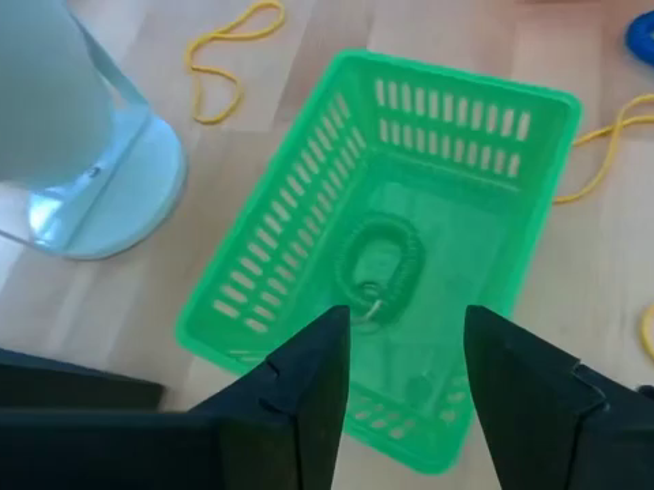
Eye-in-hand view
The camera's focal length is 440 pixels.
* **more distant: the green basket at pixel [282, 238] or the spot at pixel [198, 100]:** The spot at pixel [198, 100].
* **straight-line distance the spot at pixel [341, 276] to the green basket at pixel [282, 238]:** 0.03 metres.
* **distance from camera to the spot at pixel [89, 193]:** 0.28 metres.
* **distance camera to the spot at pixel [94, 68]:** 0.24 metres.
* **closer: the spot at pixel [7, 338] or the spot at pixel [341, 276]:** The spot at pixel [341, 276].
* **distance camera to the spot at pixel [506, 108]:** 0.18 metres.
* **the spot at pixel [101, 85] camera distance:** 0.25 metres.
